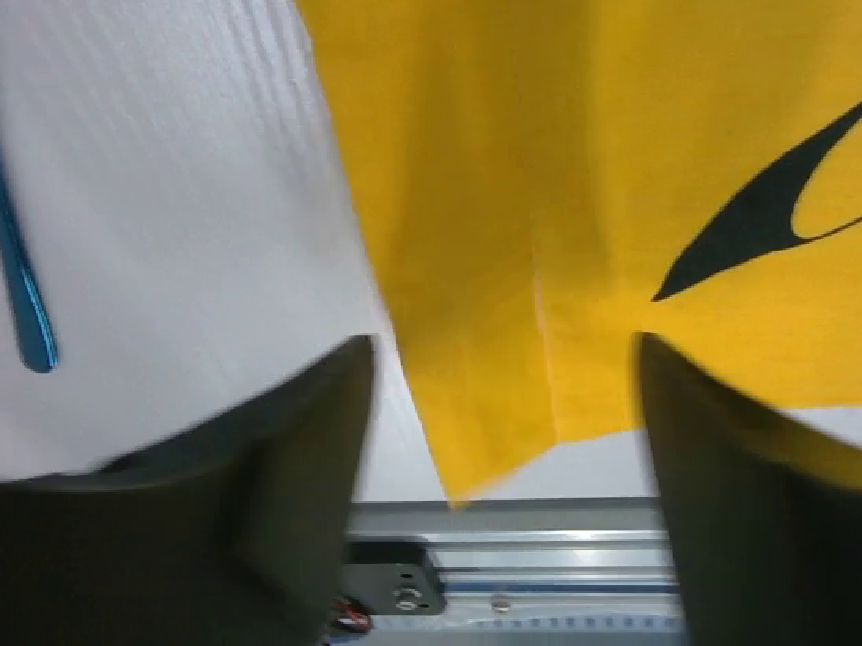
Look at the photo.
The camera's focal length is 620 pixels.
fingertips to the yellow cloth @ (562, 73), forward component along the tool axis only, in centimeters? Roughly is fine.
3 centimeters.

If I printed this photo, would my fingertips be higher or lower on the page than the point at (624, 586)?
Higher.

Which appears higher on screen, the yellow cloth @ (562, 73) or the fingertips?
The yellow cloth @ (562, 73).

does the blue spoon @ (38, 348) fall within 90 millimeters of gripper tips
No.

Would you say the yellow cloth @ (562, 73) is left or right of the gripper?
Right.

